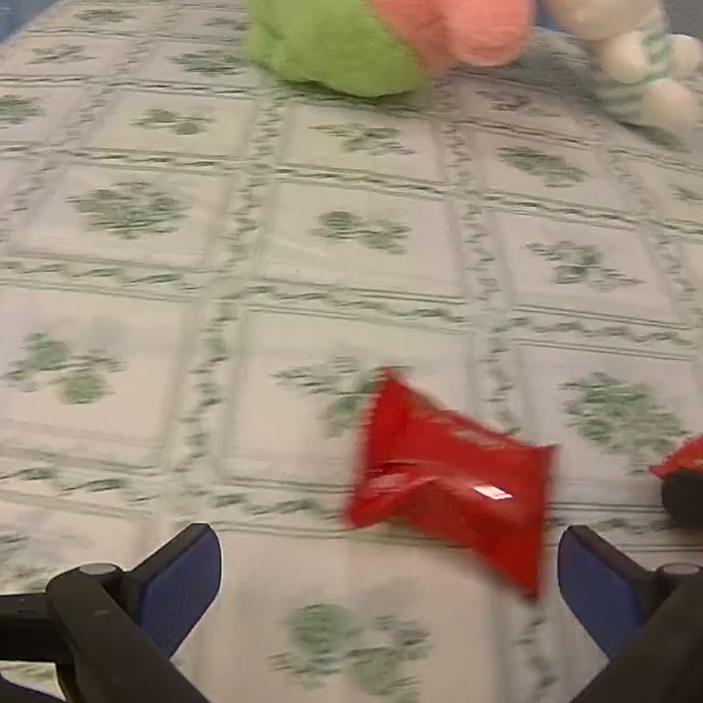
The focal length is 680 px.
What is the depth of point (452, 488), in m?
0.179
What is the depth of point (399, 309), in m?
0.259
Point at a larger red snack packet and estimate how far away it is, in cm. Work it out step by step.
Pixel: (448, 490)
Edges: (360, 442), (547, 519)
Size in pixels = sqrt((547 - 360)**2 + (519 - 442)**2) = 202 px
Physical size ~ 5.7 cm
Depth = focal length * physical size / size in pixels = 680 * 5.7 / 202 = 19.2 cm
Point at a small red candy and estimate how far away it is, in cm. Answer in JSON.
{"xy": [695, 458], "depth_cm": 19.6}
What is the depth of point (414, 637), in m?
0.175
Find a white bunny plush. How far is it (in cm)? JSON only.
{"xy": [619, 9], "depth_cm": 35.6}
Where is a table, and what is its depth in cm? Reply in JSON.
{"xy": [45, 269], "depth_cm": 23.9}
